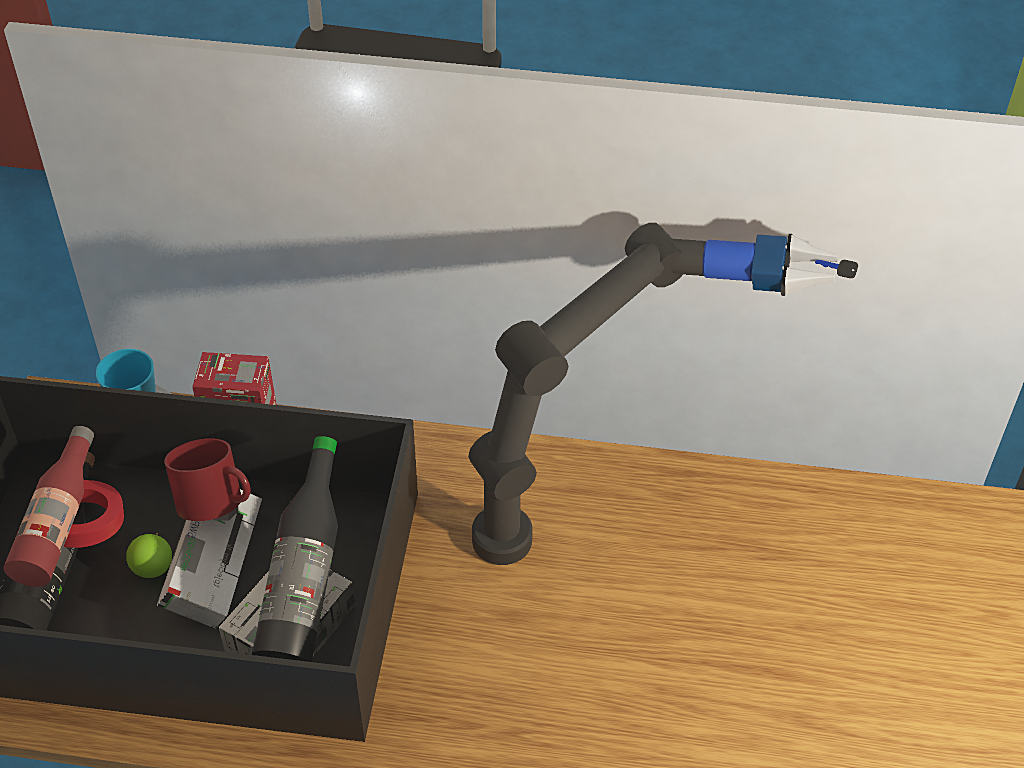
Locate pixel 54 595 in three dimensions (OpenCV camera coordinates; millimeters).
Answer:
(-612, 283, 2037)

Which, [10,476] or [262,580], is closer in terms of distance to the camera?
[262,580]

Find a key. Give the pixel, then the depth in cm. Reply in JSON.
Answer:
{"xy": [842, 267], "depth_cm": 212.4}

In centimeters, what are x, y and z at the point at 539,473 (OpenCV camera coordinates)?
(4.0, 13.2, 224.0)

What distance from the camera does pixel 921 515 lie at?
2.194m

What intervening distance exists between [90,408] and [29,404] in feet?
0.297

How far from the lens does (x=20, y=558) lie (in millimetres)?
1919

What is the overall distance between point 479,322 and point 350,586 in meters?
0.600

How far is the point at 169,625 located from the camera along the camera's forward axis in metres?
2.060

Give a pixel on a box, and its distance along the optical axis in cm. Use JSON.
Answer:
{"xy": [209, 565], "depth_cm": 205.6}

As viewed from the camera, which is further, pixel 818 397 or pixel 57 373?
pixel 57 373

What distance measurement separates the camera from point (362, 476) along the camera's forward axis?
7.164ft

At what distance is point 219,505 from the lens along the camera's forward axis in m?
2.031

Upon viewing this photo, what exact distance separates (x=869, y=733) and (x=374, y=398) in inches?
42.49

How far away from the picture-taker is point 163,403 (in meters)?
2.117

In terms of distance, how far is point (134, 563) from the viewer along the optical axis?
2.072 meters

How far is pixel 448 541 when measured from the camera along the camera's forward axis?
84.97 inches

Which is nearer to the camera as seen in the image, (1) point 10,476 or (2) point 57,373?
(1) point 10,476
